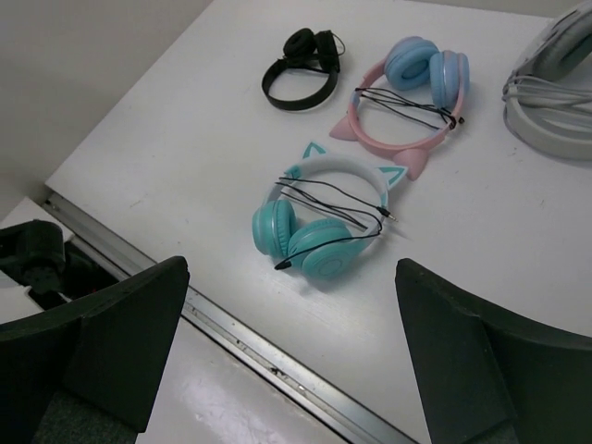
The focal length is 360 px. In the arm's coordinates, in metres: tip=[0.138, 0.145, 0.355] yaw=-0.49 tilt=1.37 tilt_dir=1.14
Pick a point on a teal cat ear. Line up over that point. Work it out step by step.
Teal cat ear: pixel (393, 173)
Going straight down, the gripper lands at: (377, 362)
Gap right in the picture ≈ 0.049 m
Gap up in the picture ≈ 0.259 m
Picture right, in the arm's axes = (cos(yaw), sin(yaw)) = (cos(-0.49), sin(-0.49)) = (0.882, -0.471)
Picture up, in the arm's axes = (-sin(yaw), cos(yaw)) = (0.471, 0.882)
Move = gap right × picture right + gap up × picture up = 0.049 × (0.882, -0.471) + 0.259 × (0.471, 0.882) = (0.165, 0.205) m
New position = tip + move = (0.138, 0.145) + (0.165, 0.205) = (0.303, 0.350) m
Distance to move = √(0.165² + 0.205²) = 0.263 m
Lined up before the move (within 0.02 m)? 0.263 ≥ 0.02, so no
